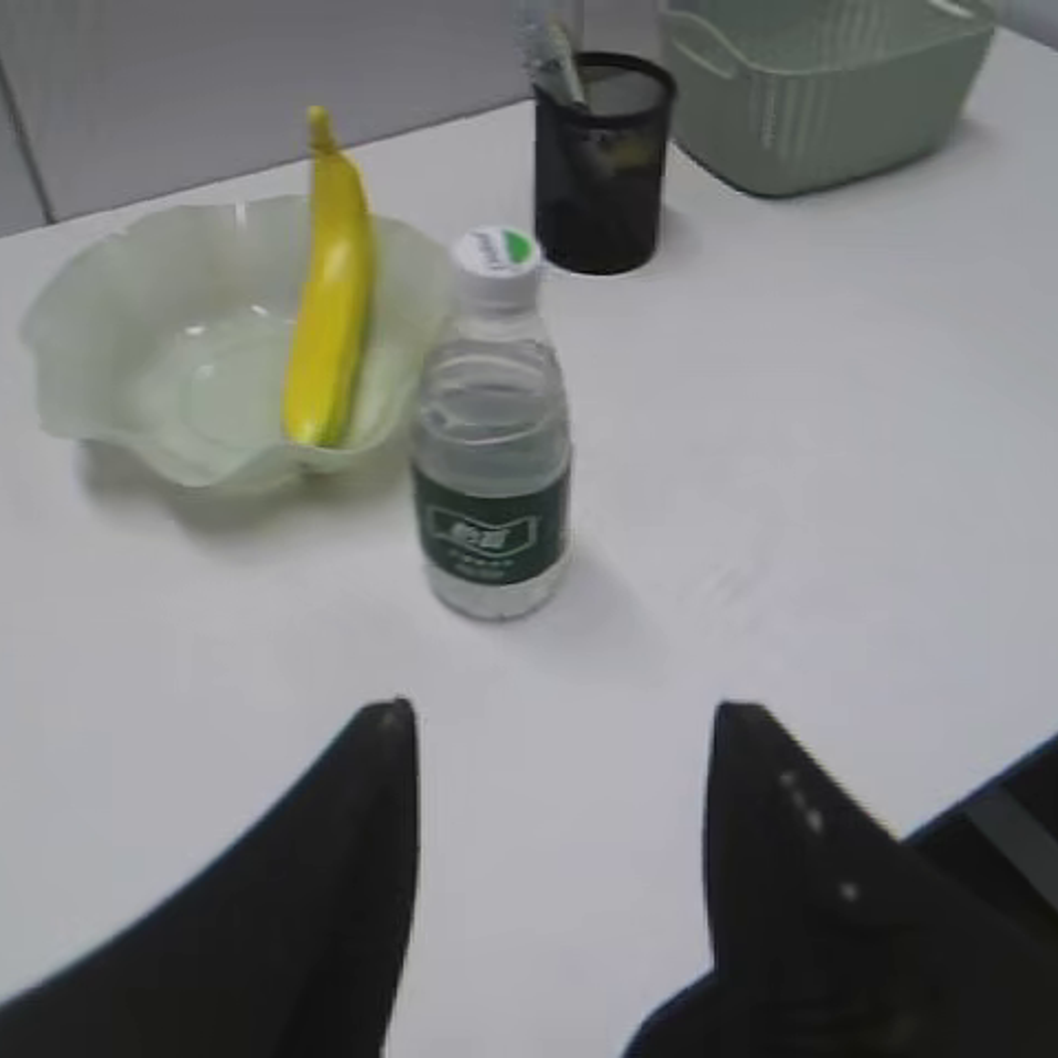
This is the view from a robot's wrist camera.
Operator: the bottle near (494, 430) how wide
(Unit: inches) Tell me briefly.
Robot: Around 2.3 in, I'd say.
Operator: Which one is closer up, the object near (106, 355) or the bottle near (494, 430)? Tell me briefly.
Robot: Looks like the bottle.
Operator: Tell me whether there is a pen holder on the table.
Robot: Yes, there is a black mesh pen holder on the table.
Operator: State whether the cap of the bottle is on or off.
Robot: The cap is on the bottle.
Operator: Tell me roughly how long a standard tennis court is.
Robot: About 24 metres.
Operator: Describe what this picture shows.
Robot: A white table holds a yellow banana in a pale green wavy-edged bowl, a clear bottle with a dark green label, a black mesh pen holder and a grey-green basket, with two dark gripper fingers in the foreground.
